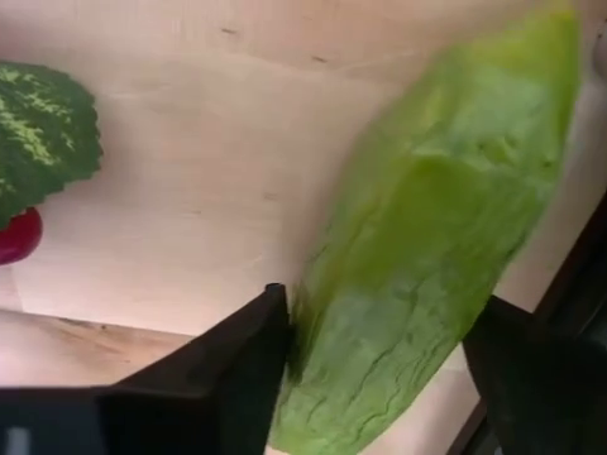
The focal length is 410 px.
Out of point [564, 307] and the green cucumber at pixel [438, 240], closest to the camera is the green cucumber at pixel [438, 240].
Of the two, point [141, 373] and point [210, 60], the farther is point [210, 60].
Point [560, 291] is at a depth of 12 centimeters.
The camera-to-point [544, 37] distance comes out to 7 centimeters.
